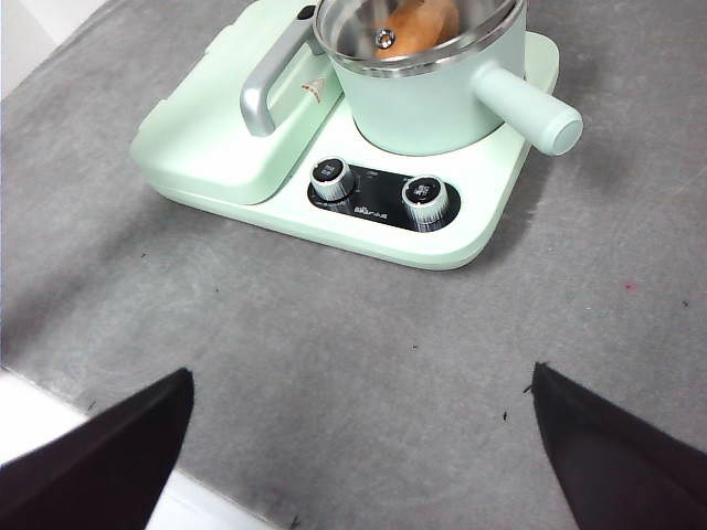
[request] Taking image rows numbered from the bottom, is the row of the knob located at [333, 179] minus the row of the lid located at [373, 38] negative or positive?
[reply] Negative
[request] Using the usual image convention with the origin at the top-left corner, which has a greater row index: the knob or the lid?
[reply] The knob
